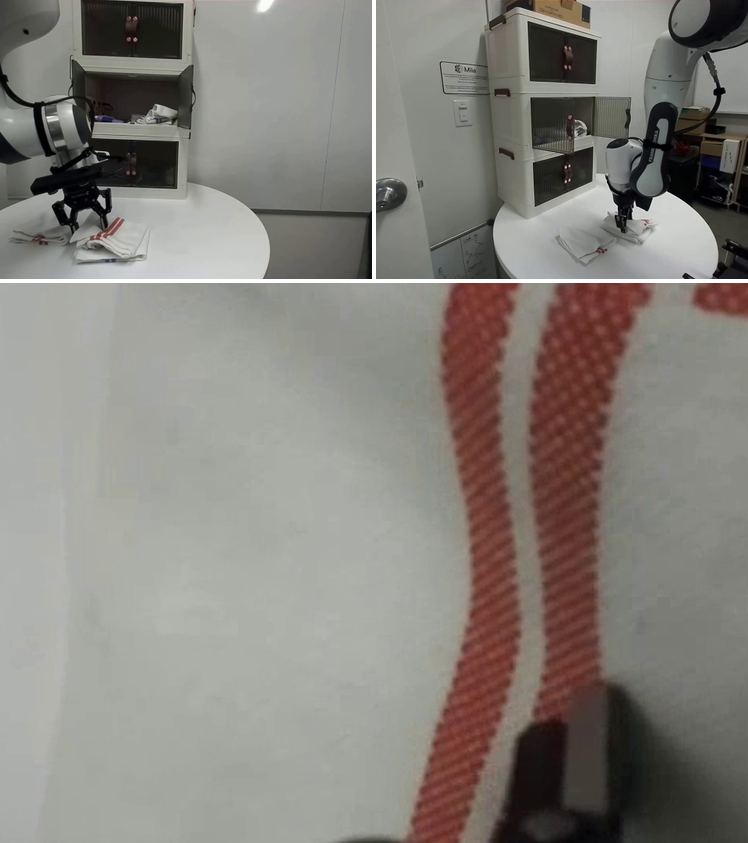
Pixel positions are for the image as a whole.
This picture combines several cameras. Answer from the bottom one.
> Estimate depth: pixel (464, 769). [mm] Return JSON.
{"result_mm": 187}
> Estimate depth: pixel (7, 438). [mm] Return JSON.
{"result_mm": 240}
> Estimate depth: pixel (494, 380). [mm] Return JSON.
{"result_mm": 170}
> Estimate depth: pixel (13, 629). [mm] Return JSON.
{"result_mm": 251}
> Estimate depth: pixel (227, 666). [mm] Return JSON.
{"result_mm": 214}
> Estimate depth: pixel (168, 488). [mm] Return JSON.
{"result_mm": 213}
